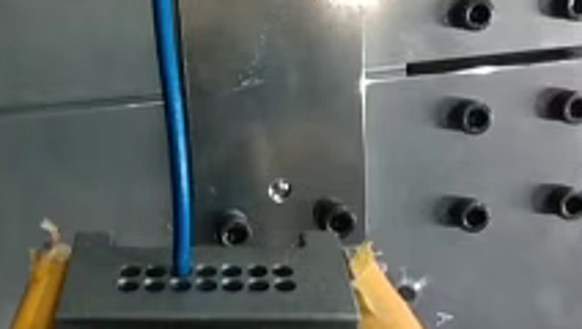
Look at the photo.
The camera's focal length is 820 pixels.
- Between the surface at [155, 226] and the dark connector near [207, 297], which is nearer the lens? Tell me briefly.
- The dark connector near [207, 297] is closer to the camera.
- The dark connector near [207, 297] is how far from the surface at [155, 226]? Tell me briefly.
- ~12.5 centimetres
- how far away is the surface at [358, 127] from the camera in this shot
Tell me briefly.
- Approximately 23.6 centimetres.
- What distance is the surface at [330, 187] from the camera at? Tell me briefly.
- About 23.9 centimetres.
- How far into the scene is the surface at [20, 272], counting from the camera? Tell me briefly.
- I'd estimate 22.8 centimetres.
